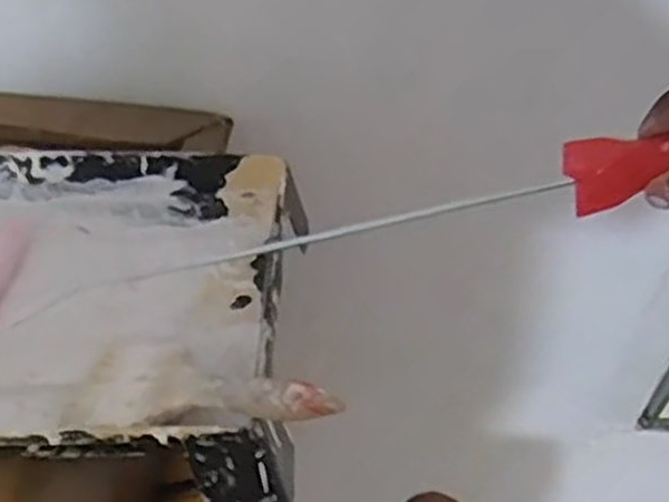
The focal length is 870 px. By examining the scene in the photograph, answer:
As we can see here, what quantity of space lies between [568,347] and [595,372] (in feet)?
0.178

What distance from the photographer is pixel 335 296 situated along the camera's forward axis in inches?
48.81

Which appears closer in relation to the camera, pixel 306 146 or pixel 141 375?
pixel 141 375

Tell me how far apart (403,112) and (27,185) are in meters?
0.347

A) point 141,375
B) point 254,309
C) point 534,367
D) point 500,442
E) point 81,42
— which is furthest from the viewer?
point 500,442

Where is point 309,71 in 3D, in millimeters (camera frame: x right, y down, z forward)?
(-23, -166, 811)

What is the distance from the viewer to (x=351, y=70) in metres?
0.816

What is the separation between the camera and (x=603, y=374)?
114.6 cm

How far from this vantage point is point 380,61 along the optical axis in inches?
32.02

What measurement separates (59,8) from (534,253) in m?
0.585

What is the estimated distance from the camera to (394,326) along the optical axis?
1.229m

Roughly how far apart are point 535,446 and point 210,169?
2.598 ft

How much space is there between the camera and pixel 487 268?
3.559ft

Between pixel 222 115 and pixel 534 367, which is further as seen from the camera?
pixel 534 367

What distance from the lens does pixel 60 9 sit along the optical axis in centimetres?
76.4

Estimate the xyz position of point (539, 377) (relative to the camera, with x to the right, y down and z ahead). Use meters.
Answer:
(0.278, 0.172, 1.194)

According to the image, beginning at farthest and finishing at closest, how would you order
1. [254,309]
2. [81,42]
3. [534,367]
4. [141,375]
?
[534,367]
[81,42]
[254,309]
[141,375]

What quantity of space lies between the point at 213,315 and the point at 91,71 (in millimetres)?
313

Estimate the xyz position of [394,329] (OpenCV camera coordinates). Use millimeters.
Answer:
(84, 110, 1231)

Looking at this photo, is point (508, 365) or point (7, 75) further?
point (508, 365)

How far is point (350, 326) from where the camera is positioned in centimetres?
126.1

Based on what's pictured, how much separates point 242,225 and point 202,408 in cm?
21.8

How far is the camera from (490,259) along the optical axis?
107.1 centimetres
